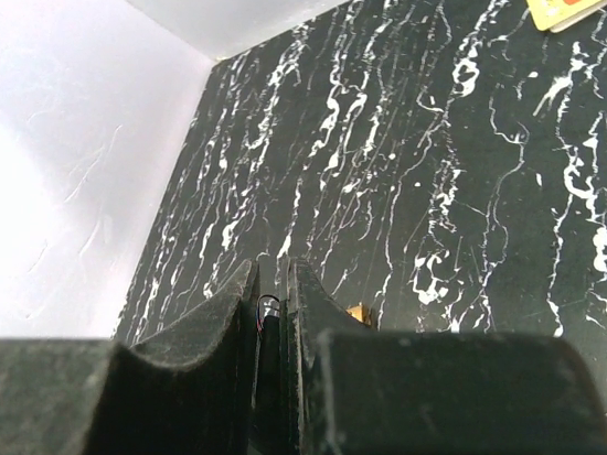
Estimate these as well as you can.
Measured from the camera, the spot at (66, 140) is seventy-one centimetres away.
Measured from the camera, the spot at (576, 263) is twenty-eight centimetres away.
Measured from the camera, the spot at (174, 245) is sixty-nine centimetres away.
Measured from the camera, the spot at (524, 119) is thirty-four centimetres away.
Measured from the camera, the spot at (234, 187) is sixty-two centimetres away.
